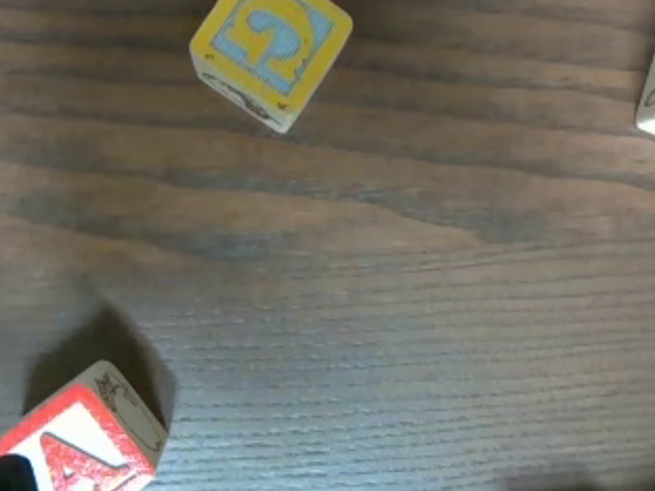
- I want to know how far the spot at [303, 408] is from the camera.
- 20.1 centimeters
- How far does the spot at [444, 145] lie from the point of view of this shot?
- 20.5 centimeters
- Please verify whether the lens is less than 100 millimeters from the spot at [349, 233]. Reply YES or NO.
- NO
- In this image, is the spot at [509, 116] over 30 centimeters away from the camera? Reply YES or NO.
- NO
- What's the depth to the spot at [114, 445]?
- 16.5 centimeters
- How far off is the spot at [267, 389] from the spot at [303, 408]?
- 1.2 centimeters
